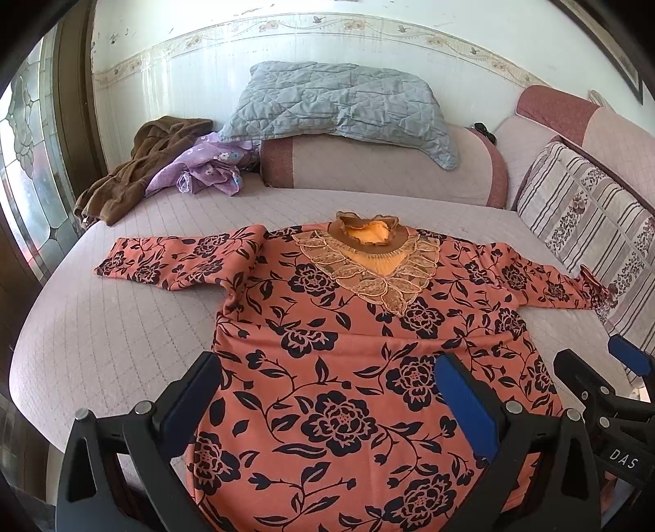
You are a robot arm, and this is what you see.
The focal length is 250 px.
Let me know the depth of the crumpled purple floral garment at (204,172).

about 0.539 meters

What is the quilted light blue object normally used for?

Resting the head on

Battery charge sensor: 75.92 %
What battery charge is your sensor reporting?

The sensor reports a battery charge of 75.92 %.

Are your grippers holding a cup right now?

No, there is no cup in your grippers.

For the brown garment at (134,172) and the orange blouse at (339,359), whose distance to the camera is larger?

the brown garment

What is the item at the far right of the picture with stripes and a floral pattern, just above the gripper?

It is a striped cushion with a floral pattern.

